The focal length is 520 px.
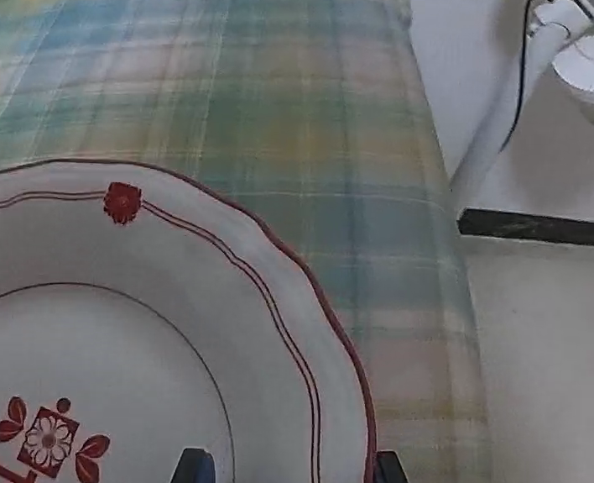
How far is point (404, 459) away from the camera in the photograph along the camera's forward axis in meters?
0.16

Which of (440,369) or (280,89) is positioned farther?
(280,89)

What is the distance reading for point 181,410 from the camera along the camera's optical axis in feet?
0.45

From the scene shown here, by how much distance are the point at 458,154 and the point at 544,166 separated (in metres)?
0.19

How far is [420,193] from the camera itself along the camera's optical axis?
0.23 metres

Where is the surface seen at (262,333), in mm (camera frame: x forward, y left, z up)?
(132, 9, -24)

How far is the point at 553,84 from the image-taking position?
733 mm

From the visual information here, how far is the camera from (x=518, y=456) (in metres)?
0.86

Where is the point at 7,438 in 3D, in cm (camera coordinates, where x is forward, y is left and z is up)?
(13.0, 8.8, -5.6)

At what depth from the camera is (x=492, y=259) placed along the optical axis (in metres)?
1.09

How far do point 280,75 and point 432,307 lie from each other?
5.89 inches

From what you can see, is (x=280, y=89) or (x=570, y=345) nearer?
(x=280, y=89)

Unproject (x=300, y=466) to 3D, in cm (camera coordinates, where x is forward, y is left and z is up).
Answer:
(11.3, -0.1, -5.2)

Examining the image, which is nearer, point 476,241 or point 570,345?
point 570,345

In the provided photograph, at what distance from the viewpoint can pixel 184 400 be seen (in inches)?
5.48

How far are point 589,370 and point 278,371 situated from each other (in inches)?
41.86

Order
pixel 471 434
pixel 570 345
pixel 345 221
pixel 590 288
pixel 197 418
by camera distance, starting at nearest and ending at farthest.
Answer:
pixel 197 418
pixel 471 434
pixel 345 221
pixel 570 345
pixel 590 288

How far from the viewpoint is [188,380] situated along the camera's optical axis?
0.14 m

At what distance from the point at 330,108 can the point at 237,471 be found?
184mm

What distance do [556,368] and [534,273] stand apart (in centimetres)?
22.5

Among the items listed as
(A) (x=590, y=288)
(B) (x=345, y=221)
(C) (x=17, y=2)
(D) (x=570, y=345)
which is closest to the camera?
(B) (x=345, y=221)

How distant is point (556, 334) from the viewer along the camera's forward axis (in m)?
1.00

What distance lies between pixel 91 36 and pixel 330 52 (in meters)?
0.15
